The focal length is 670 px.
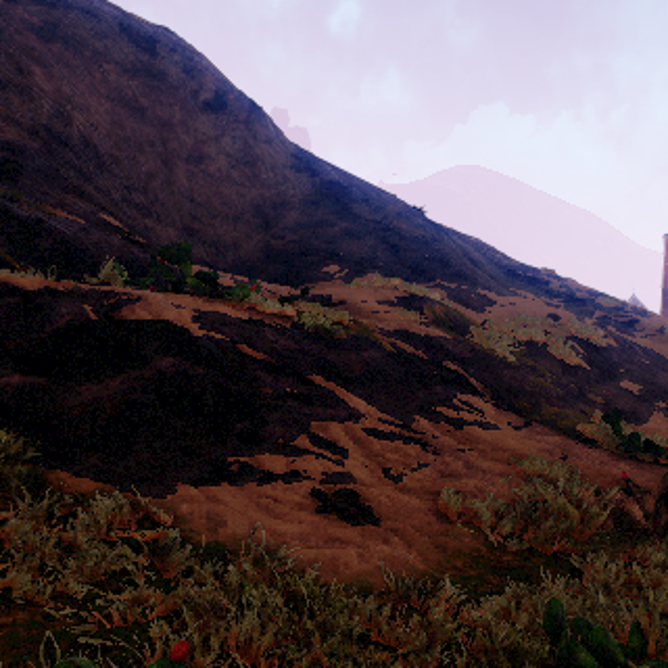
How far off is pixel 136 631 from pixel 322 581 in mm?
919

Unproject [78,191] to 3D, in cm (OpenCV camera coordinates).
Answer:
(-387, -209, 1169)

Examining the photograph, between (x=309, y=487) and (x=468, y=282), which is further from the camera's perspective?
(x=468, y=282)

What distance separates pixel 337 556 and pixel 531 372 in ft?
26.5

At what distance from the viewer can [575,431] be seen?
8380 millimetres

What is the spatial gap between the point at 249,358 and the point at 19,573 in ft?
10.5

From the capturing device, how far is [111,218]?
11.3m

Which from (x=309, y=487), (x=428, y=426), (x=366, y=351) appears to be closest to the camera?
(x=309, y=487)

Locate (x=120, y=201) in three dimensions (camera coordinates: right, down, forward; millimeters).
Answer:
(-3717, -2239, 13343)

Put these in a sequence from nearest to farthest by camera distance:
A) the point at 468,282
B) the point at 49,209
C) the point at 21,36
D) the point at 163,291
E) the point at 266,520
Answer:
the point at 266,520 < the point at 163,291 < the point at 49,209 < the point at 21,36 < the point at 468,282

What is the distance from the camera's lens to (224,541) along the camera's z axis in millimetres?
3346

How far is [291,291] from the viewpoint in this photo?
10.9 metres

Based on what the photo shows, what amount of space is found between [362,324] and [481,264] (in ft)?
45.6

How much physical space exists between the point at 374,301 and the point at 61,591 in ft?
28.9

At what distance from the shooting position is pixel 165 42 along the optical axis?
760 inches

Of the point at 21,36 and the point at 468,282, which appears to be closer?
the point at 21,36

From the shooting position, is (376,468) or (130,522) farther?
(376,468)

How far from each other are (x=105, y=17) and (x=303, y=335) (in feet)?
45.4

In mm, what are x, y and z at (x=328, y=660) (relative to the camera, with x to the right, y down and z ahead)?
(-18, 1208, 2339)

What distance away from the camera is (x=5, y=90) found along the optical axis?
12.8m

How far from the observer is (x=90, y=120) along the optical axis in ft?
48.4

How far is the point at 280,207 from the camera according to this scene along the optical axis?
59.0 ft

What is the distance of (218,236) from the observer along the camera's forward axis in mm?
16109
